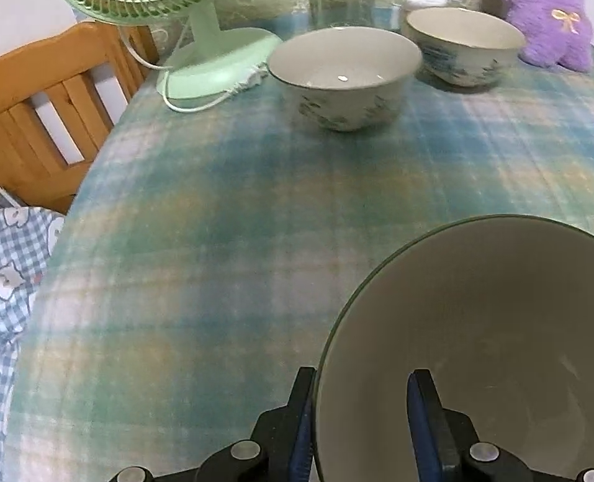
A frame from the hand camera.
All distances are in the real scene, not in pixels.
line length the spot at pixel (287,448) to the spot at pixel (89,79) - 70.9 centimeters
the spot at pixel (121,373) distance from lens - 22.1 centimeters
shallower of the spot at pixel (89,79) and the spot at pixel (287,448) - the spot at pixel (287,448)
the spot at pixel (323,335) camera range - 21.6 centimeters
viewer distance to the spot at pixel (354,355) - 10.7 centimeters
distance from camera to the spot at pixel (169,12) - 31.7 centimeters
